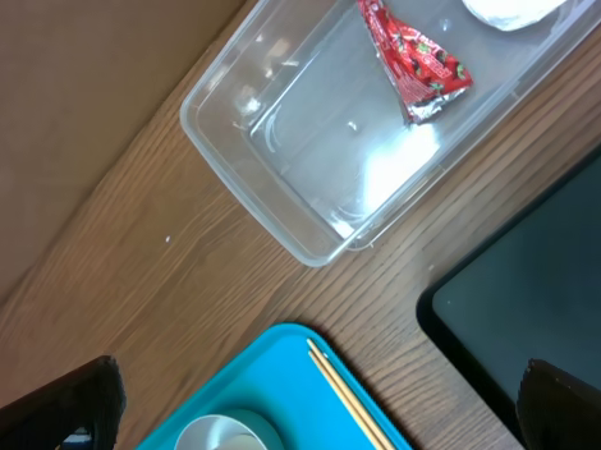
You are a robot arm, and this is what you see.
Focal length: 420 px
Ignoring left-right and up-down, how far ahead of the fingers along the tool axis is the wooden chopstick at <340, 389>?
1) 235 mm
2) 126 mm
1
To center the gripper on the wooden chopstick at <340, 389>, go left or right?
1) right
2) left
1
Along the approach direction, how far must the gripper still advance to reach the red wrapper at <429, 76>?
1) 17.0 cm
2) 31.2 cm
2
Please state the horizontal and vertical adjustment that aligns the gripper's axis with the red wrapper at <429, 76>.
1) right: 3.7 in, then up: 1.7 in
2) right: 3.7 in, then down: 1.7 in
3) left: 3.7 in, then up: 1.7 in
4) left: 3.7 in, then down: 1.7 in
1
